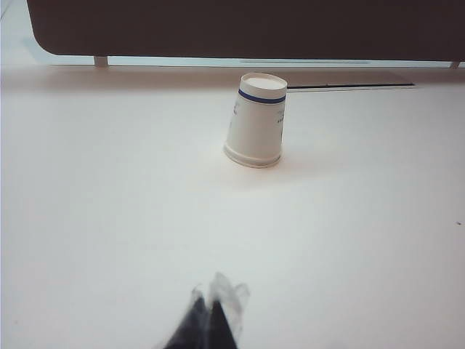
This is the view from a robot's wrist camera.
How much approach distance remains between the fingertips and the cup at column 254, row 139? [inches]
11.7 inches.
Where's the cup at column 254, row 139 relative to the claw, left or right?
Right.
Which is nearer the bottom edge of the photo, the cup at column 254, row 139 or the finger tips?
The finger tips.
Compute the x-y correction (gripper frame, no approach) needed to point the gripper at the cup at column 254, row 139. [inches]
Right by 1.0 inches, then down by 2.9 inches.
